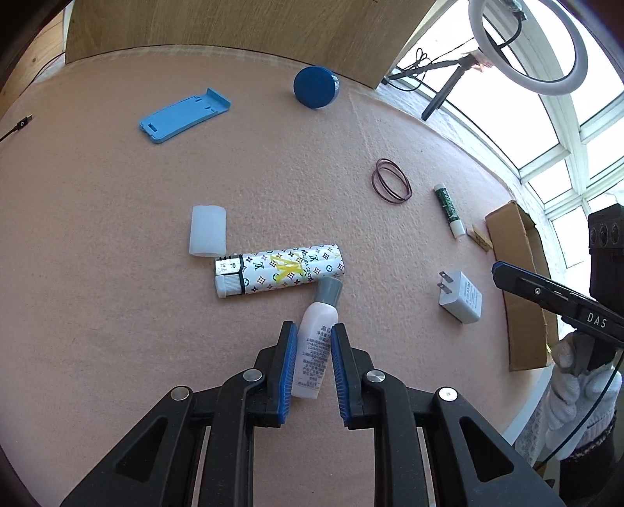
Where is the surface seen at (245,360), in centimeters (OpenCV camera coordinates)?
(-3.8, 5.3, 12.3)

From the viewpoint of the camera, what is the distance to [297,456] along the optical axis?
0.371 feet

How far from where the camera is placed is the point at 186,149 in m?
0.148

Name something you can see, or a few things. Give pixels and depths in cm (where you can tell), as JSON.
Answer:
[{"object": "patterned lighter", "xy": [279, 271], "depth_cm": 13.8}, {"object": "clear plastic cap", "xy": [208, 230]}, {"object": "pink desk", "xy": [117, 234], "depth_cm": 11.1}, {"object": "small white bottle", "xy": [317, 351], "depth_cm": 12.0}]

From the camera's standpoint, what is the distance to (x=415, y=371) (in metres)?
0.167

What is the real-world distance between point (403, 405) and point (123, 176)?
0.663 ft

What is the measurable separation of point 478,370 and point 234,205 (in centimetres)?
29.0

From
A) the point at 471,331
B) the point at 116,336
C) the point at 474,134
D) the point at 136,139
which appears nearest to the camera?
the point at 116,336

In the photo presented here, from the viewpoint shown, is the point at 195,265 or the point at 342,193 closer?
the point at 195,265

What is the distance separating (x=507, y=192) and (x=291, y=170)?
0.658m

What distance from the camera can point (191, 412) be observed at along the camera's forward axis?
60 mm

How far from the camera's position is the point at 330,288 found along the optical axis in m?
0.143

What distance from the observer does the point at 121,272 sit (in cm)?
10.7

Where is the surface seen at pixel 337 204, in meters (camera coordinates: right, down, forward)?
(0.019, -0.049, 0.187)

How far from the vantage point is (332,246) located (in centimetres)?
15.8

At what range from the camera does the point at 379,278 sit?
0.592ft

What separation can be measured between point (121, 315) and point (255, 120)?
7.40 inches

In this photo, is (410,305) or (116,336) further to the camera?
(410,305)
